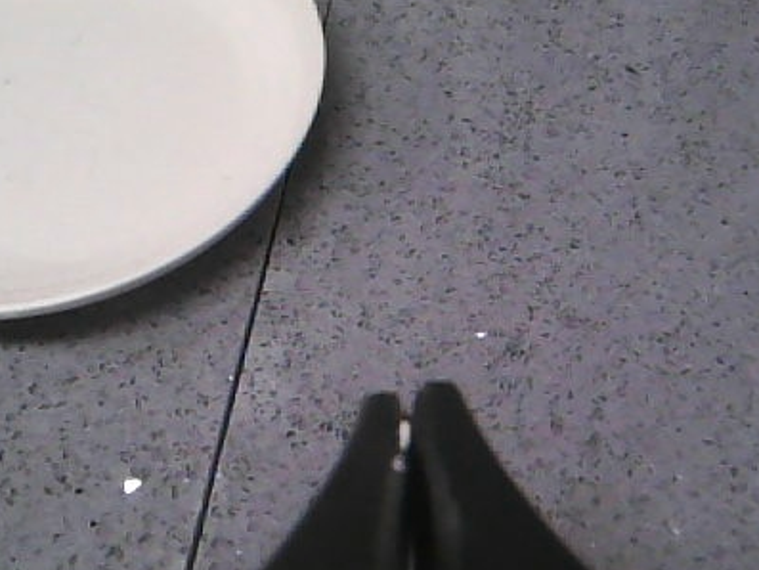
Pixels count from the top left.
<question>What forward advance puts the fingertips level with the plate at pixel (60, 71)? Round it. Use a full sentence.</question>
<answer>Depth-wise, along the approach, the plate at pixel (60, 71) lies in front of the fingers by 25 cm.</answer>
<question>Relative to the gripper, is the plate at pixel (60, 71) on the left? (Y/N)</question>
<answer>Y</answer>
